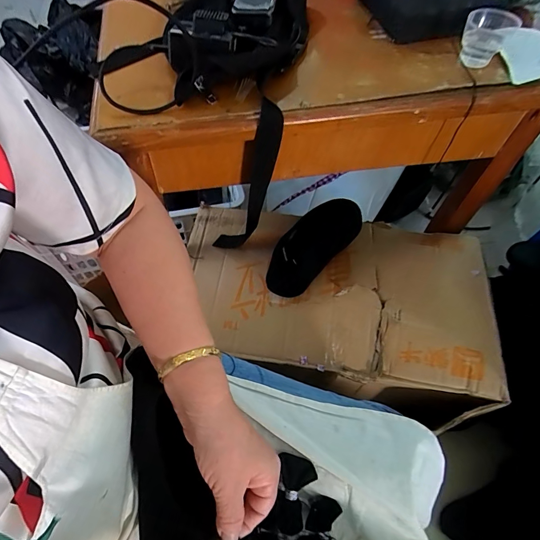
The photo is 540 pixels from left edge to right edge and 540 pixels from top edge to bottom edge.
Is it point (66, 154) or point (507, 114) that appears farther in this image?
point (507, 114)

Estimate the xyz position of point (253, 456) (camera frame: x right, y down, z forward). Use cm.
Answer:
(-1.4, 15.4, 27.6)

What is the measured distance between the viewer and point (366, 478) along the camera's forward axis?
34.4 centimetres

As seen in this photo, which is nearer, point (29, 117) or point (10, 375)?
point (10, 375)

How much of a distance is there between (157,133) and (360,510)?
0.471 metres

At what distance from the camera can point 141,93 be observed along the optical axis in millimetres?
456

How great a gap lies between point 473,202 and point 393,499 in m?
0.534

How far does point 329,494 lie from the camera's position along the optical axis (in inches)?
14.09

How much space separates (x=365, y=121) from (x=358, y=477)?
0.404 metres

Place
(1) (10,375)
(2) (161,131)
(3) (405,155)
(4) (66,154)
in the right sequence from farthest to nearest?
(3) (405,155)
(2) (161,131)
(4) (66,154)
(1) (10,375)

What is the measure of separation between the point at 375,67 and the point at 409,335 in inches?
15.30

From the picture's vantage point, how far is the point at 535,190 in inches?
42.87

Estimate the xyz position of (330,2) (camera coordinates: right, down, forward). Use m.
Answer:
(0.082, -0.388, 0.576)

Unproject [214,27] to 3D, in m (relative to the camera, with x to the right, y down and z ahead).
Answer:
(-0.068, -0.278, 0.435)

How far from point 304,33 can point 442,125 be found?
0.718ft

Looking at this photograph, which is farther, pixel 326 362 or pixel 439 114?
pixel 326 362

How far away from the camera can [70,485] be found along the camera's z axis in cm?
21.7

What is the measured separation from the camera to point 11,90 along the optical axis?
20.1 centimetres

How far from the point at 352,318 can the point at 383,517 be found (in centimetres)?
29.6

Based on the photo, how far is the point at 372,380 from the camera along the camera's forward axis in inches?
22.85

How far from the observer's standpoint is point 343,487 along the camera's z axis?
0.354 meters

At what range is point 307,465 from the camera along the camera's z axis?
35.4 centimetres

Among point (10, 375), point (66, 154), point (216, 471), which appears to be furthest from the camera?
point (216, 471)
